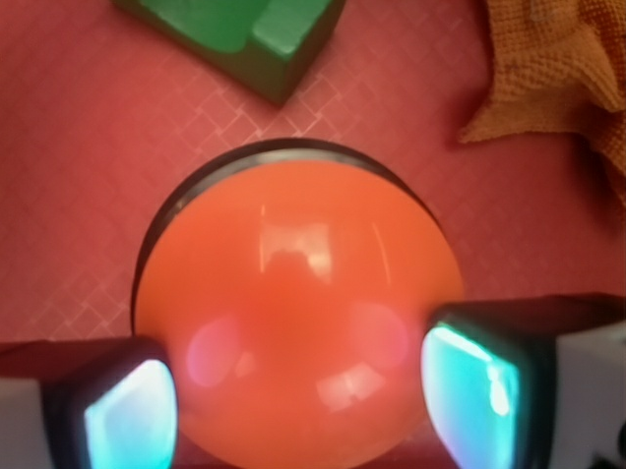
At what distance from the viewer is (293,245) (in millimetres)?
64

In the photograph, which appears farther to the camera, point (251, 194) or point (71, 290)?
point (71, 290)

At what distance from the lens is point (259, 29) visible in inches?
2.52

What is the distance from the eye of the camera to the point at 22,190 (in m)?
0.09

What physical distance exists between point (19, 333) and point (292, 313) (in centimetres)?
9.2

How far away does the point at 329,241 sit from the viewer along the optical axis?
6.5 centimetres

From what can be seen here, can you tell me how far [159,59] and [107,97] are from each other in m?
0.02

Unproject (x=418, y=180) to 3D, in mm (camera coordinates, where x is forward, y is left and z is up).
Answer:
(100, -32, 16)

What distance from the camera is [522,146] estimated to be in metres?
0.10

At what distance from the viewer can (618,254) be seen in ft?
0.37

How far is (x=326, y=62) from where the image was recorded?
0.09m

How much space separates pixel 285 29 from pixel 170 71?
0.04 m

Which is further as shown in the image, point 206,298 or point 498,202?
point 498,202

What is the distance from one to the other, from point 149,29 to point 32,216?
6.4cm

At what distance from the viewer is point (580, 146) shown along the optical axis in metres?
0.11

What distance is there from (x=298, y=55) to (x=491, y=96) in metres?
0.05

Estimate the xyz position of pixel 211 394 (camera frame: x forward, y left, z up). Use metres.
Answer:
(0.064, 0.021, -0.033)

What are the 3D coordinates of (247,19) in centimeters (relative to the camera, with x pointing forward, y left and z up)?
(7.7, 1.6, 5.3)

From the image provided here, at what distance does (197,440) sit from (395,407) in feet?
0.14

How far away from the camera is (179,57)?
8.9 centimetres

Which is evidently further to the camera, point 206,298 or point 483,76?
point 483,76
